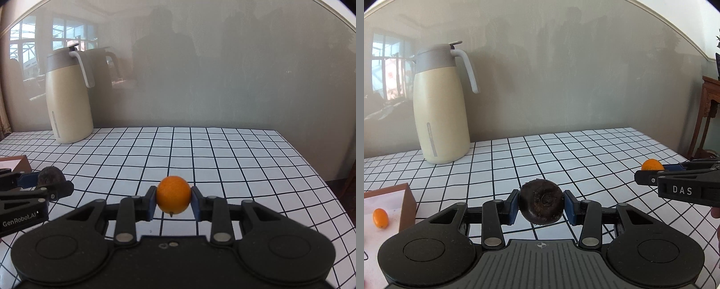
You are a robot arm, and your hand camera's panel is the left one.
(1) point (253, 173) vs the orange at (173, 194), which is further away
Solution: point (253, 173)
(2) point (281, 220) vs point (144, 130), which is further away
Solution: point (144, 130)
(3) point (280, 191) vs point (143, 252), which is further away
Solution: point (280, 191)
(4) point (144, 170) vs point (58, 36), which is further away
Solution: point (58, 36)
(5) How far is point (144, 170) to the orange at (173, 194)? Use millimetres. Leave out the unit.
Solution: 193
